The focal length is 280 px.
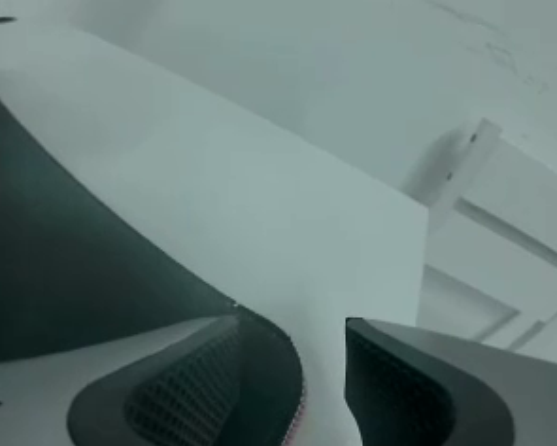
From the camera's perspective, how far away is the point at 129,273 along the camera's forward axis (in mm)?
133

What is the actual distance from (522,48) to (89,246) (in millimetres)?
519

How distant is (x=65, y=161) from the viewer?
17.4cm

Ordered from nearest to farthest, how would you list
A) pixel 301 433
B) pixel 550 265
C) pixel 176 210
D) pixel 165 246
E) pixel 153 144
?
pixel 301 433
pixel 165 246
pixel 176 210
pixel 153 144
pixel 550 265

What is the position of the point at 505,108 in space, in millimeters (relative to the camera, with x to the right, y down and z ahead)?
(335, -159, 325)

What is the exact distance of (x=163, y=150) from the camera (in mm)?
216

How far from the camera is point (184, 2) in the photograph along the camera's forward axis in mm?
424

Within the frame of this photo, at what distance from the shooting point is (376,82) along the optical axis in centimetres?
38.4

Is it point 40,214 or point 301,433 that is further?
point 40,214

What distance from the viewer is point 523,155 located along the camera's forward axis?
0.306m

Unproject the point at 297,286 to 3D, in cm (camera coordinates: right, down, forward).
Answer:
(1.1, 3.6, 16.4)

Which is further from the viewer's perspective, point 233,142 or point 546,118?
point 546,118

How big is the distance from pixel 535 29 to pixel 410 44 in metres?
0.186

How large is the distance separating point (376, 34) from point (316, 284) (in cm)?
37.5

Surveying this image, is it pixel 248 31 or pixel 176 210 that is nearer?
pixel 176 210

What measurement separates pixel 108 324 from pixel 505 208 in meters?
0.476

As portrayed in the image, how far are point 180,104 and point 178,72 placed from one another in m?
0.305

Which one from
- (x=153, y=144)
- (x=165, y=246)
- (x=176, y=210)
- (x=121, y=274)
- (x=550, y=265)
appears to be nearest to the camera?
(x=121, y=274)

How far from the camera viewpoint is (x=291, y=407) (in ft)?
0.363

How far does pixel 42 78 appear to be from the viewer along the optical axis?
239mm

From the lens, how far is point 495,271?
410 mm

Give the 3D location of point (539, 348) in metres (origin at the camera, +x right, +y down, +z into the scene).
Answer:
(0.559, 0.301, 0.475)

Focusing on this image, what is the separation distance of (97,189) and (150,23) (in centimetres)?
51.0
